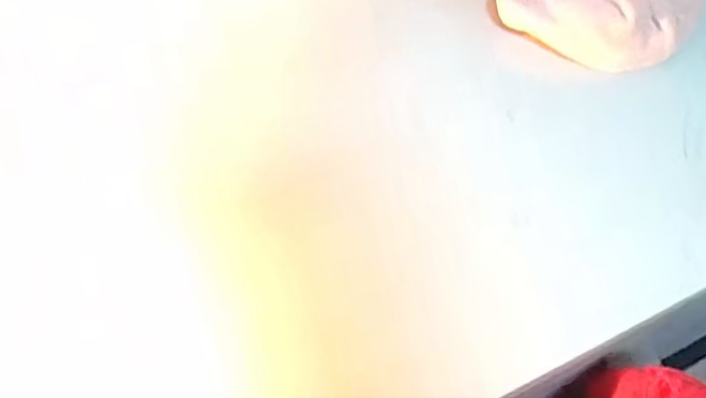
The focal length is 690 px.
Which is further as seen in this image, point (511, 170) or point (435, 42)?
point (435, 42)

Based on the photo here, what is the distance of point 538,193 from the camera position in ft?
2.18

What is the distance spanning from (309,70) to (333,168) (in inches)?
5.31

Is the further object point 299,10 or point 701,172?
point 299,10

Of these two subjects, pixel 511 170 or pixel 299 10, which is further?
pixel 299 10

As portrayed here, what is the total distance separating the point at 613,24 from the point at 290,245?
38.4 cm

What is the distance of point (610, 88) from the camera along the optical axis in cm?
69.3

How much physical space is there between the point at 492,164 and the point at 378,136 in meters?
0.12

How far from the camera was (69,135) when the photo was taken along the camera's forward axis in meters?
0.76

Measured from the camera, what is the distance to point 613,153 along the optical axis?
2.125ft

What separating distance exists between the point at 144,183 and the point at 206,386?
8.89 inches

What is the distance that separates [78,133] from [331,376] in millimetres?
362

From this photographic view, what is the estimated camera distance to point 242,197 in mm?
707

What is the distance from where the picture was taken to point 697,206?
0.56 metres

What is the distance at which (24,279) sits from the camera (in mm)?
658

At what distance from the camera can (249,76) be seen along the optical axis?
0.79m

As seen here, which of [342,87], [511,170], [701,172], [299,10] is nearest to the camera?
[701,172]

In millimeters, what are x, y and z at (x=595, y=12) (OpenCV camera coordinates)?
(245, -190, 660)

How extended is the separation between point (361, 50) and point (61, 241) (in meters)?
0.36

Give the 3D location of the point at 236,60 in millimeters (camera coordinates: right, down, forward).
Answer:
(-120, -153, 811)

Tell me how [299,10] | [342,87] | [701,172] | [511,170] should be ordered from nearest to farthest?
[701,172] < [511,170] < [342,87] < [299,10]

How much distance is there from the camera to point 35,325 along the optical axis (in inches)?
24.79

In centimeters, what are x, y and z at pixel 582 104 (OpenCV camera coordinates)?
(24.5, -10.1, 69.9)
